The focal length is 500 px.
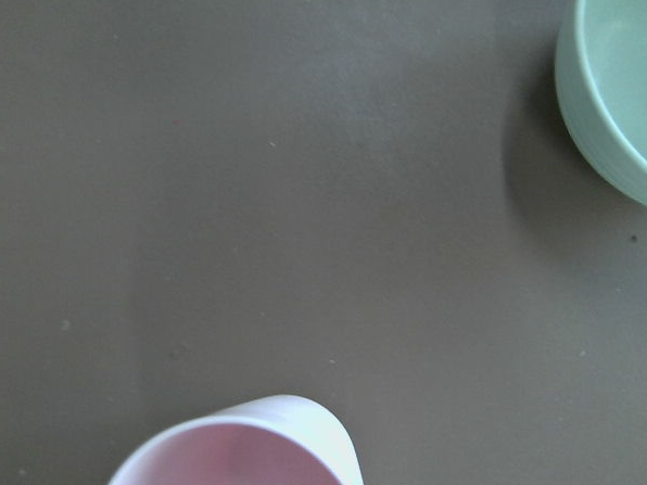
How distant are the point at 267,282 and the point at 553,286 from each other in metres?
0.127

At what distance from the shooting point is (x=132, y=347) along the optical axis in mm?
214

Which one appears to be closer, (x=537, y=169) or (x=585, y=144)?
(x=585, y=144)

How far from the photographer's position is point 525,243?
0.743 ft

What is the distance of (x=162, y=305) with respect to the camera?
0.711 feet

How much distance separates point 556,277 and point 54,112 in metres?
0.237

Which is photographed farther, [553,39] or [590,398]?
[553,39]

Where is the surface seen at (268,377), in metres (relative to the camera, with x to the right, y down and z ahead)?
(-0.023, 0.058, 0.215)

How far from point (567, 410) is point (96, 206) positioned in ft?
0.736

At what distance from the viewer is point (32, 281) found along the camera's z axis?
0.708ft

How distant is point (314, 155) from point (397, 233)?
2.04 inches

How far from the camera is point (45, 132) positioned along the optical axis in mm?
224

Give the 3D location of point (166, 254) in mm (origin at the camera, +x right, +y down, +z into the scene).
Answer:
(-69, 5, 219)

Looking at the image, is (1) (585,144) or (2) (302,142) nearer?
(1) (585,144)

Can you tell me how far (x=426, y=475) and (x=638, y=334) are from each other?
113 mm

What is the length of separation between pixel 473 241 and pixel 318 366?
8.9cm

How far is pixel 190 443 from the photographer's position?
0.194 meters

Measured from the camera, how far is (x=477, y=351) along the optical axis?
21.9 cm

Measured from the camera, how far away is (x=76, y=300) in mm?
215

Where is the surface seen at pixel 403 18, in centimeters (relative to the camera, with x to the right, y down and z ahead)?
(3.8, -10.6, 23.8)

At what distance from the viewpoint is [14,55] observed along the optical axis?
0.749 feet
